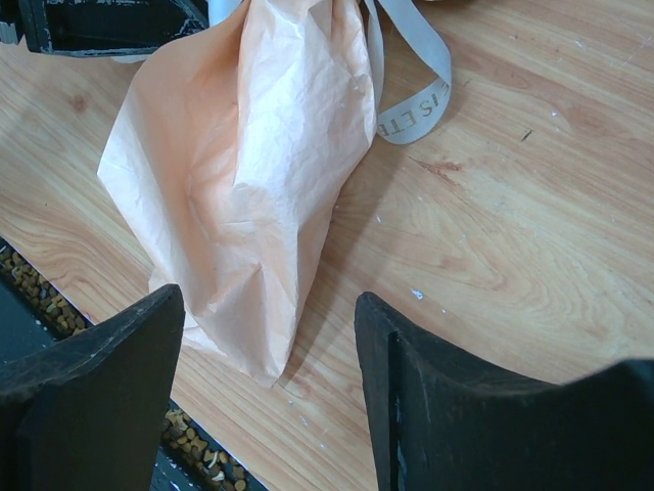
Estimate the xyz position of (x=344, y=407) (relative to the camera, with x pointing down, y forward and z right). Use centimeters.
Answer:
(8.8, 24.1, 0.9)

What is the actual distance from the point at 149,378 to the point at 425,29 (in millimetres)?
211

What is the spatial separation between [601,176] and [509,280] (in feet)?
0.228

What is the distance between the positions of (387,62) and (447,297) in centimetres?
14.1

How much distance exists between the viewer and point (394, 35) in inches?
10.47

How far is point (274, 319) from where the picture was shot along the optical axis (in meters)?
0.230

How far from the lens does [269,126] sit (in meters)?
0.200

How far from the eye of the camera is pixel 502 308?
23.4cm

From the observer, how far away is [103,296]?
28.1cm

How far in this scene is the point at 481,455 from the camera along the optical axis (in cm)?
5.8

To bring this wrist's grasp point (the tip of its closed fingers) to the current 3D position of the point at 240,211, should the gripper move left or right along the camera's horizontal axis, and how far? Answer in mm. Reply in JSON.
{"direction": "left", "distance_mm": 22}

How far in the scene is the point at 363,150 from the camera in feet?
0.726

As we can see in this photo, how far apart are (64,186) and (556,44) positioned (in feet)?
1.067

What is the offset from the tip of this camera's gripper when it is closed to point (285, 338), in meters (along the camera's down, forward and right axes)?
(0.031, 0.082, -0.002)

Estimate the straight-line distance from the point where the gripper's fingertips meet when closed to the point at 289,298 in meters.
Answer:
0.074

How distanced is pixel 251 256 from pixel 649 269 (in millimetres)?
194

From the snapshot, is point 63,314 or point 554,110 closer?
point 554,110

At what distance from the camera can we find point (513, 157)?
244 mm

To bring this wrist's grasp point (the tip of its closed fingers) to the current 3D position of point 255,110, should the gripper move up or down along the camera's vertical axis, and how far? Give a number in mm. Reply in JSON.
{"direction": "up", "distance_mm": 80}

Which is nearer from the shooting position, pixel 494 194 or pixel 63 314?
pixel 494 194

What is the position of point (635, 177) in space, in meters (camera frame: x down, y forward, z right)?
(-0.034, 0.232, 0.152)

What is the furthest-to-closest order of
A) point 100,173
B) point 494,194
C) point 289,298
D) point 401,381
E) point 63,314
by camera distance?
point 63,314 → point 494,194 → point 289,298 → point 100,173 → point 401,381

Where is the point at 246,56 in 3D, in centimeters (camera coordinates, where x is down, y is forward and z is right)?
(-9.0, 20.6, -3.9)

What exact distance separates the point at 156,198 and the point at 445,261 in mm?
152

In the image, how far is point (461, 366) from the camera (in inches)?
3.26

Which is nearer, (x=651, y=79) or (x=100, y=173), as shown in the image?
(x=100, y=173)

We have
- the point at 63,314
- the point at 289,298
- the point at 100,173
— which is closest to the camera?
the point at 100,173
